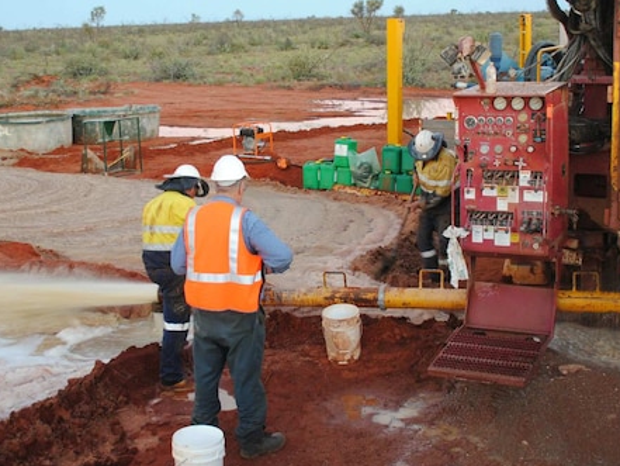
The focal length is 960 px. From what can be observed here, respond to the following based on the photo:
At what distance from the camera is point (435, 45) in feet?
149

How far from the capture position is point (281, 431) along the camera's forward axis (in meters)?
6.72

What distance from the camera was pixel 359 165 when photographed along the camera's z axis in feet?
50.8

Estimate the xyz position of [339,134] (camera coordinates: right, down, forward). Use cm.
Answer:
(70, -233, 2259)

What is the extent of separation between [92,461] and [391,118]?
32.6 ft

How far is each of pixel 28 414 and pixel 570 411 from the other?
12.5ft

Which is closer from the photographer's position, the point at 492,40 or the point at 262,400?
the point at 262,400

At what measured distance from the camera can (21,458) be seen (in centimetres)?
638

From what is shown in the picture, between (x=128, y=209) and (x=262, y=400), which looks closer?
(x=262, y=400)

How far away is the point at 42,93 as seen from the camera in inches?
1306

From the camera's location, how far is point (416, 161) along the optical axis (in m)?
10.2

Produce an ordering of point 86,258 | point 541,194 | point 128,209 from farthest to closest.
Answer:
1. point 128,209
2. point 86,258
3. point 541,194

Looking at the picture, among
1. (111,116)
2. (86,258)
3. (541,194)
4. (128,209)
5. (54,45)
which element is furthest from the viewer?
(54,45)

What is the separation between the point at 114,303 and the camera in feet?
30.5

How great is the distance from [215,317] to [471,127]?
263 cm

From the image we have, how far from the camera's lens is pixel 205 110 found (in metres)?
29.1

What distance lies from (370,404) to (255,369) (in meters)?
1.29

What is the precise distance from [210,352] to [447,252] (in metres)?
4.27

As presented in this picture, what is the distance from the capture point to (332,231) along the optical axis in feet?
41.5

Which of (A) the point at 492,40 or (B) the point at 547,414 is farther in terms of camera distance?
(A) the point at 492,40

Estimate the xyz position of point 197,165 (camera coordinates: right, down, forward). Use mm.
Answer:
(-2168, -1302, 18361)

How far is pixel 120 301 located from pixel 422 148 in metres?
3.39

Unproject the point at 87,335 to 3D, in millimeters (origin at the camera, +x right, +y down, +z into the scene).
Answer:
(-1991, 918, 8577)
